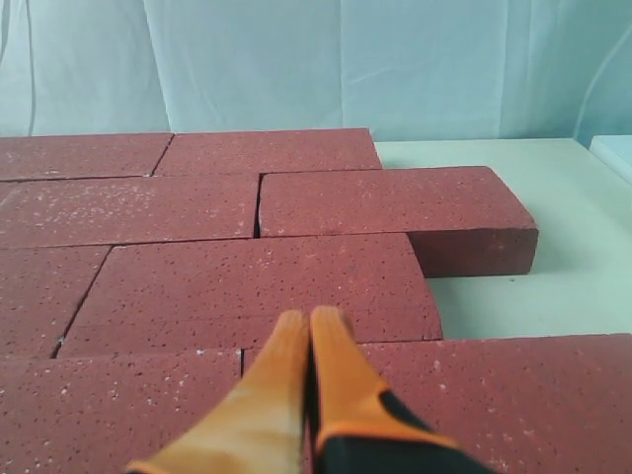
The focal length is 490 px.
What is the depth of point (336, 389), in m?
0.081
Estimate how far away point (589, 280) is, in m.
0.423
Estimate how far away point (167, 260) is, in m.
0.374
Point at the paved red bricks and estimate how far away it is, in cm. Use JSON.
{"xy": [256, 282], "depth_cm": 34.9}
